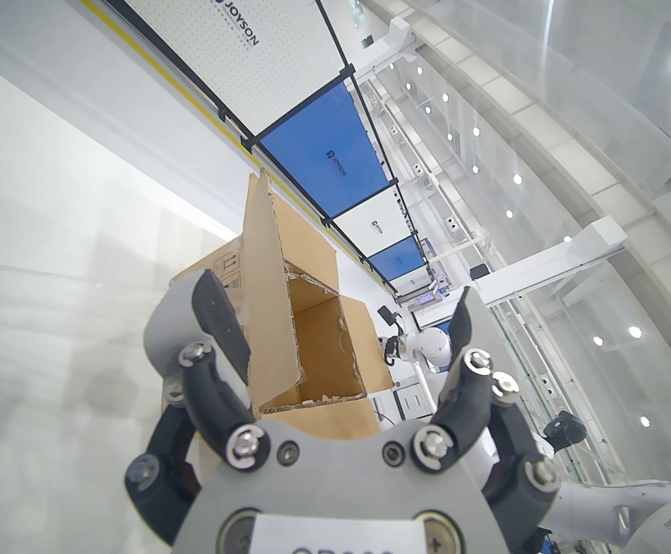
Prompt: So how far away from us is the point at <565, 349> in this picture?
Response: ~566.9 cm

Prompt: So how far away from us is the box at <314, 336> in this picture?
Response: ~55.7 cm

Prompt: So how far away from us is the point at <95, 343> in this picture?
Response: ~27.6 cm

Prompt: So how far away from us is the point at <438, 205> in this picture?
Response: ~671.9 cm

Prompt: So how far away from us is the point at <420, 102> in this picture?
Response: ~669.3 cm

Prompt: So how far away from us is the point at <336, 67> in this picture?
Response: ~195.9 cm

